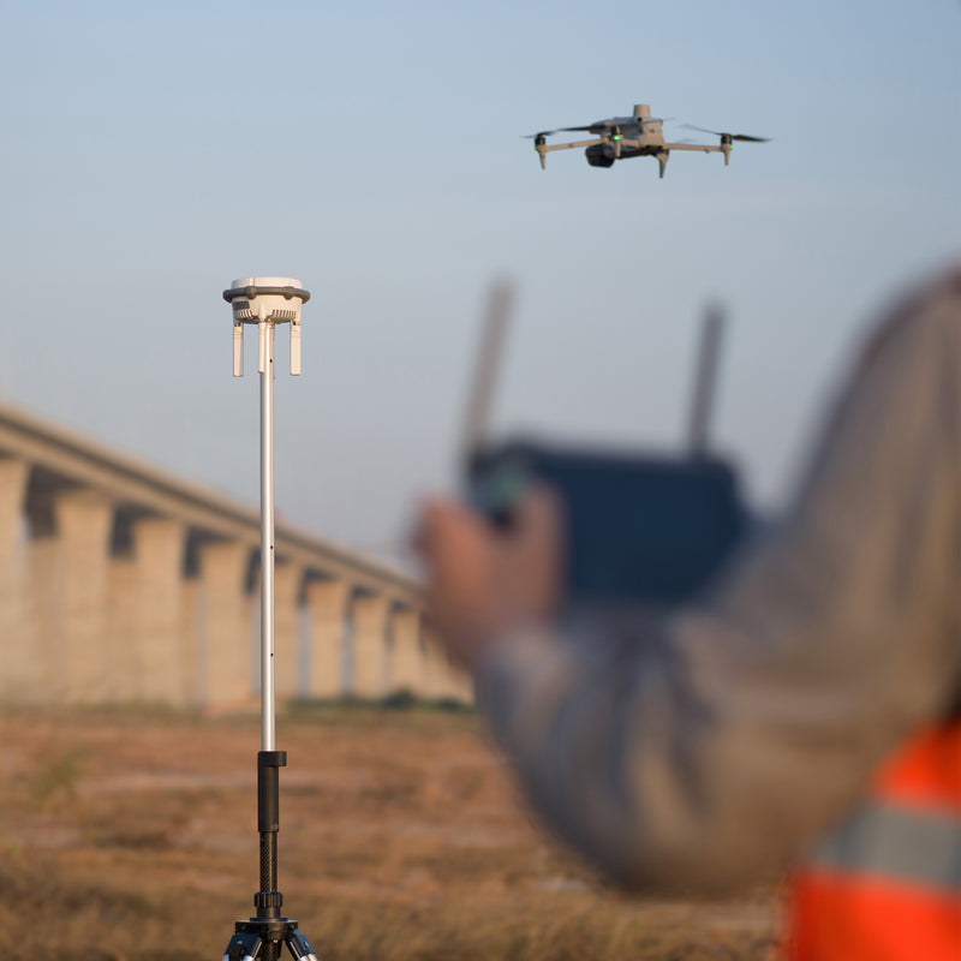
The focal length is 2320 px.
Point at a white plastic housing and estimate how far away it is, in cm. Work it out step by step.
Location: (264, 314)
Edges: (257, 368), (272, 278)
Span in pixels = sqrt((272 - 257)^2 + (368 - 278)^2) = 91 px
Physical span: about 19.1 cm
Distance from the camera = focal length * physical span / span in pixels = 2320 * 19.1 / 91 = 486.9 cm
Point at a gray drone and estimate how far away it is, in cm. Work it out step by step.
Location: (632, 139)
Edges: (529, 137), (766, 139)
Span in pixels = sqrt((766 - 529)^2 + (139 - 137)^2) = 237 px
Physical span: about 45.6 cm
Distance from the camera = focal length * physical span / span in pixels = 2320 * 45.6 / 237 = 446.4 cm
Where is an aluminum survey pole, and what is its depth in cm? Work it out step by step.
Location: (268, 537)
Edges: (261, 317), (268, 750)
Span in pixels = sqrt((268 - 261)^2 + (750 - 317)^2) = 433 px
Physical span: about 89.7 cm
Distance from the camera = focal length * physical span / span in pixels = 2320 * 89.7 / 433 = 480.6 cm
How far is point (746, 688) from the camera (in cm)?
198.0
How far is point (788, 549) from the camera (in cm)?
197.8
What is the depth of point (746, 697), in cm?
197.8
